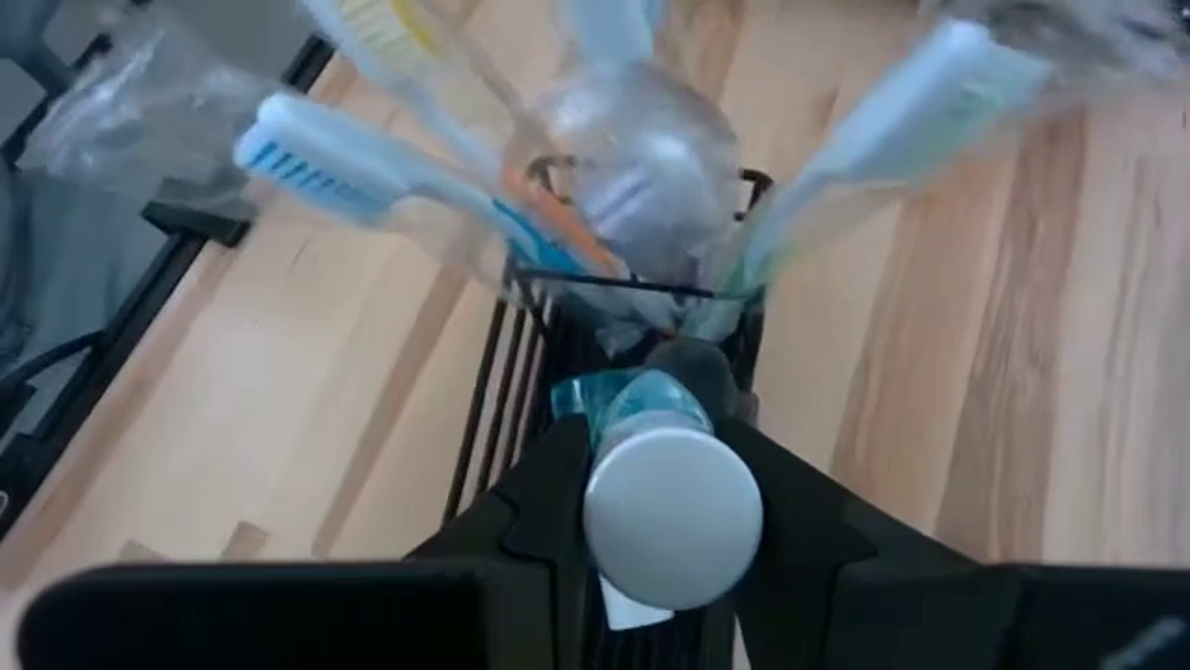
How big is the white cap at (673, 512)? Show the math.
Physical span ≈ 2.1 cm
Endpoints: (673, 428), (673, 607)
Span in pixels = 607 - 428 = 179 px
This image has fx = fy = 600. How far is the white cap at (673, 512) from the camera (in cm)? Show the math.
Distance from the camera = focal length * physical span / span in pixels = 600 * 2.1 / 179 = 7.0 cm
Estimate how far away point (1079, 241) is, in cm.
26.4
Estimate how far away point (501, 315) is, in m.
0.278
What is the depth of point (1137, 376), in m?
0.241
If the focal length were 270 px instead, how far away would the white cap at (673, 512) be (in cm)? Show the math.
Distance from the camera = focal length * physical span / span in pixels = 270 * 2.1 / 179 = 3.2 cm
